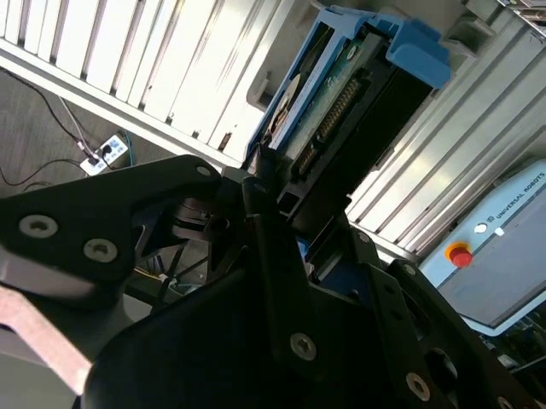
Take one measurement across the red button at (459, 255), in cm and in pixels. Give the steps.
Actual size ≈ 3.3 cm
Opposite edges: (453, 249), (468, 265)
Apparent size = sqrt((468 - 453)^2 + (265 - 249)^2) = 22 px
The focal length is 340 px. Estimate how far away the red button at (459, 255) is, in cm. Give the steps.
Depth = focal length * actual size / apparent size = 340 * 3.3 / 22 = 51.0 cm
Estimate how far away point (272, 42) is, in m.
0.408
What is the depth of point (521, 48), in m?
0.400
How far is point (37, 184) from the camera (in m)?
1.506
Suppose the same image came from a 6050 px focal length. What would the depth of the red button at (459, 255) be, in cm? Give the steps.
Depth = focal length * actual size / apparent size = 6050 * 3.3 / 22 = 907.5 cm
